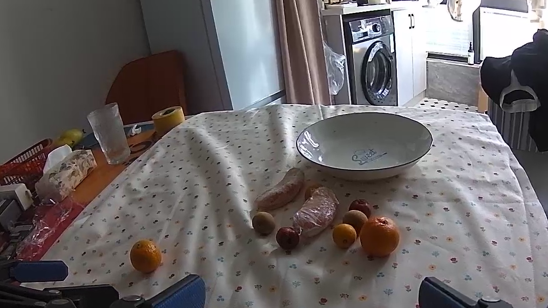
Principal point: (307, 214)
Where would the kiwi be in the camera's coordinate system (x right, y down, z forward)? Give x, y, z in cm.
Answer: (-5.4, 3.0, 38.4)
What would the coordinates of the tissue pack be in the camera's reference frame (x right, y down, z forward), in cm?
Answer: (-51.5, -5.9, 56.7)
